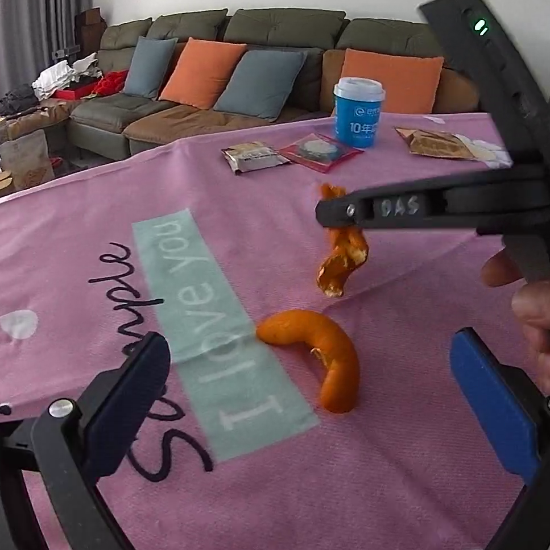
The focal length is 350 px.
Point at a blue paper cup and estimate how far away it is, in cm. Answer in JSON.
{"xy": [360, 96], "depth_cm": 36.6}
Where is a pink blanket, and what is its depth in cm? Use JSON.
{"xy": [271, 500], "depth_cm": 10.4}
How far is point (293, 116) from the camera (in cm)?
144.2
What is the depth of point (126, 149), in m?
1.535
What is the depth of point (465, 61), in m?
0.115
